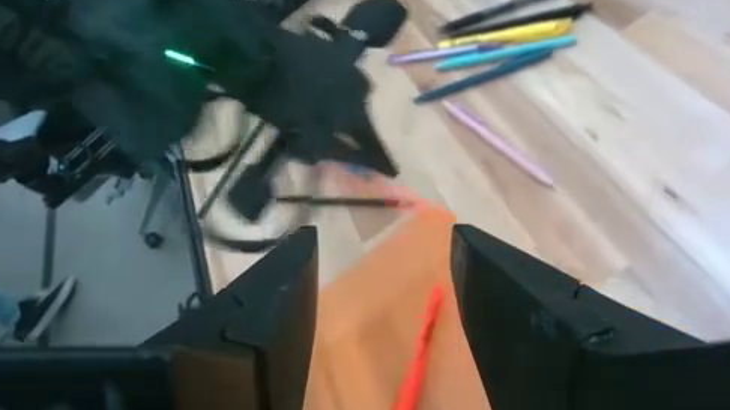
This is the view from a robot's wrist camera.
What vertical correction in the tool frame aligns the tool tip with the red pencil at <407, 397>? A rough figure will do.
Answer:
Down 26 cm
how far forward along the approach axis is the yellow pencil at <549, 29> relative to the finger tips
A rough figure will do.
Answer:
Roughly 40 cm
If the gripper were to line up with the yellow pencil at <549, 29>, would it shift left or right?
Answer:
Right
Identify whether the red pencil at <407, 397> is left or right of the gripper in the image.
Answer:
Right
